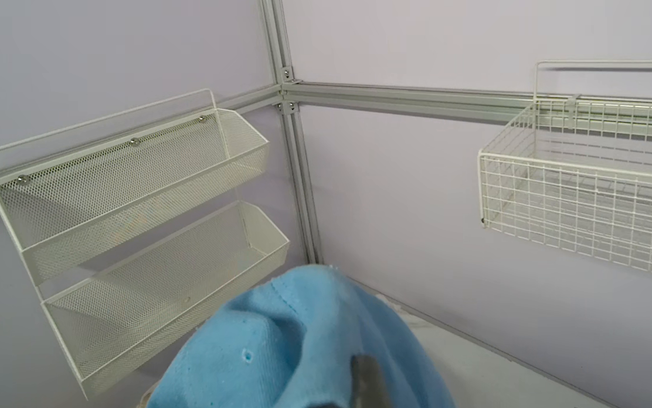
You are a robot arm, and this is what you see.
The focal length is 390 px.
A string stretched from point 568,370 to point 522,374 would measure 0.065m.
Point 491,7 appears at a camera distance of 0.452m.
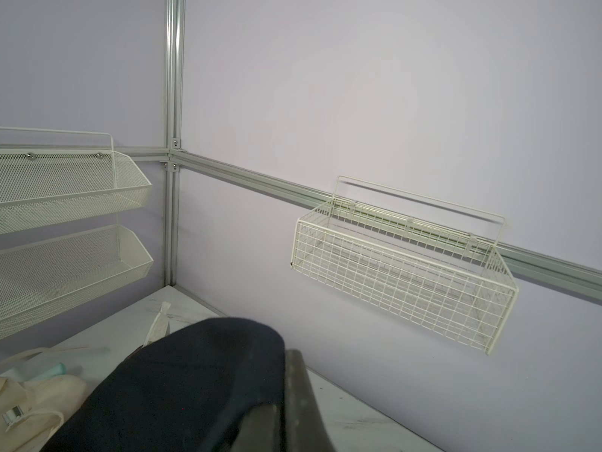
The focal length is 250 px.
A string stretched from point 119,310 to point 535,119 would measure 0.952m.
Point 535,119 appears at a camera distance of 0.366m.
